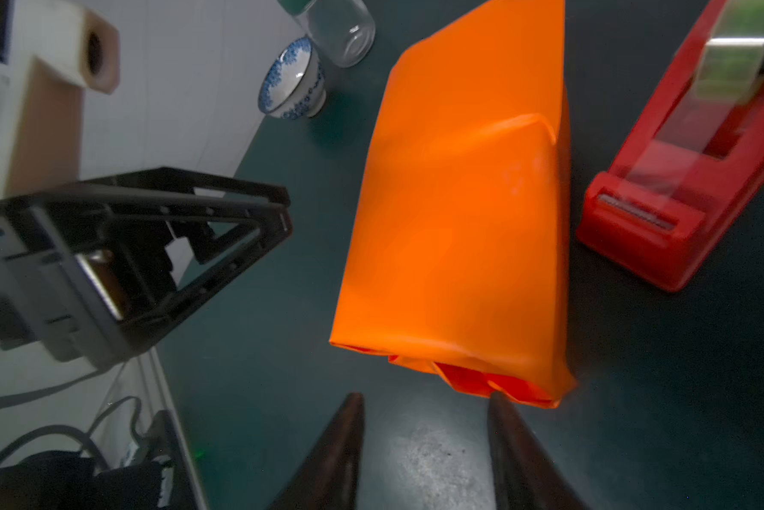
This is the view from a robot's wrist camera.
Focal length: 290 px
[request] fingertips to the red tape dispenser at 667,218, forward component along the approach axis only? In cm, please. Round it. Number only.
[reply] 5
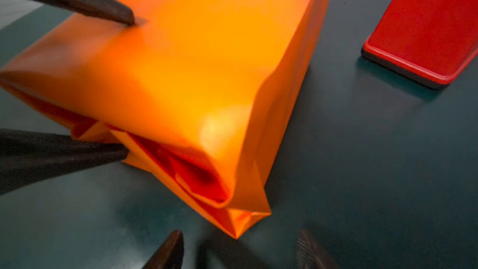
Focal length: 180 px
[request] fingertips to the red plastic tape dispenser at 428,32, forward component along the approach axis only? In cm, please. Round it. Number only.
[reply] 7
